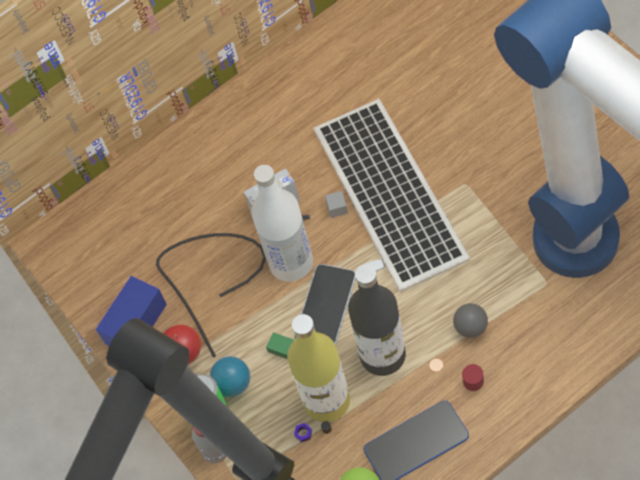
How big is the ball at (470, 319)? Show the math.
True span ≈ 5.5 cm
Endpoints: (470, 303), (470, 337)
Apparent span = 337 − 303 = 34 px
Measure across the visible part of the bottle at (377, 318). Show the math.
True span ≈ 7.1 cm
Endpoints: (352, 325), (398, 314)
Apparent span = √((398 − 352)² + (325 − 314)²) = 47 px
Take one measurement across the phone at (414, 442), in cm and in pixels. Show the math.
True span ≈ 15.5 cm
Endpoints: (373, 466), (458, 418)
Apparent span = √((458 − 373)² + (466 − 418)²) = 98 px
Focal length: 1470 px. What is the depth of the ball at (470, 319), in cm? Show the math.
Distance from the camera = focal length × true span ÷ apparent span = 1470 × 5.5 ÷ 34 = 237.8 cm
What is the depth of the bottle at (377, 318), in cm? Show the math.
Distance from the camera = focal length × true span ÷ apparent span = 1470 × 7.1 ÷ 47 = 222.1 cm
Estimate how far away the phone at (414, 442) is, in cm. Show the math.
Distance from the camera = focal length × true span ÷ apparent span = 1470 × 15.5 ÷ 98 = 232.5 cm
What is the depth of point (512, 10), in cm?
268.3
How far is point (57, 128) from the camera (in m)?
2.455
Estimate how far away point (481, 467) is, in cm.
229.3
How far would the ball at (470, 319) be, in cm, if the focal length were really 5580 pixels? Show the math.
Distance from the camera = focal length × true span ÷ apparent span = 5580 × 5.5 ÷ 34 = 902.6 cm
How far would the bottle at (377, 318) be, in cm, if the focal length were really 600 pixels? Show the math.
Distance from the camera = focal length × true span ÷ apparent span = 600 × 7.1 ÷ 47 = 90.6 cm
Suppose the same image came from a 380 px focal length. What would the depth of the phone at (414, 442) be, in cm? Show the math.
Distance from the camera = focal length × true span ÷ apparent span = 380 × 15.5 ÷ 98 = 60.1 cm
